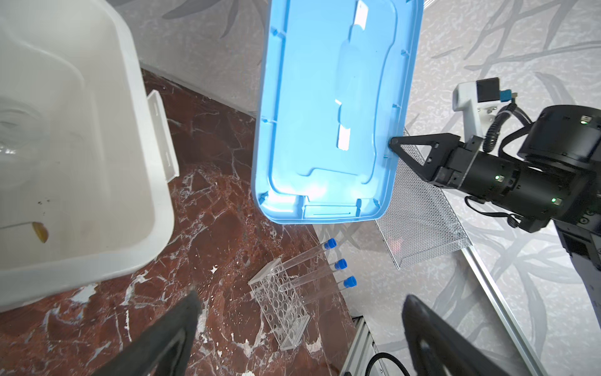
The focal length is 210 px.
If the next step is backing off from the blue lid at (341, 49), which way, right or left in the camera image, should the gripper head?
left
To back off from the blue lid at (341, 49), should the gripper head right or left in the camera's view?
left
